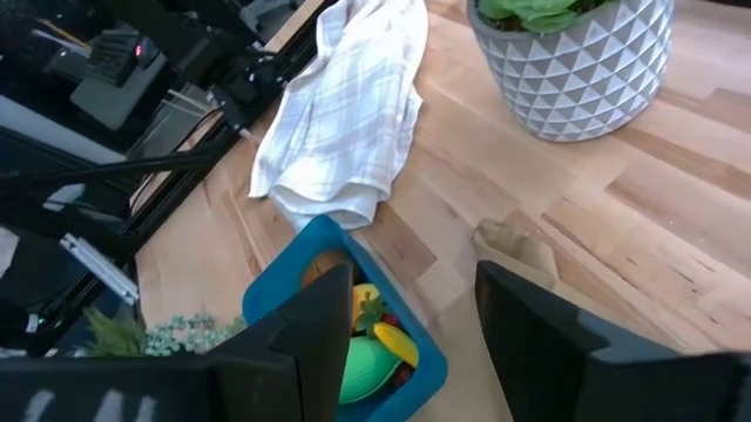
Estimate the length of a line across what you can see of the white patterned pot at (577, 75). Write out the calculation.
Physical size ≈ 12.7 cm
Edges: (492, 70), (664, 70)
Size in pixels = 664 - 492 = 172 px
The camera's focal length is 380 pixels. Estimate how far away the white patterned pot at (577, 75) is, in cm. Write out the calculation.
Distance from the camera = focal length × physical size / size in pixels = 380 × 12.7 / 172 = 28.1 cm
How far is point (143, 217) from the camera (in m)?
0.69
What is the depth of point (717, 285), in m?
0.24
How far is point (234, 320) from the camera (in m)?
0.46
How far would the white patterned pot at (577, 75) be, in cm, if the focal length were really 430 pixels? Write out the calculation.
Distance from the camera = focal length × physical size / size in pixels = 430 × 12.7 / 172 = 31.8 cm
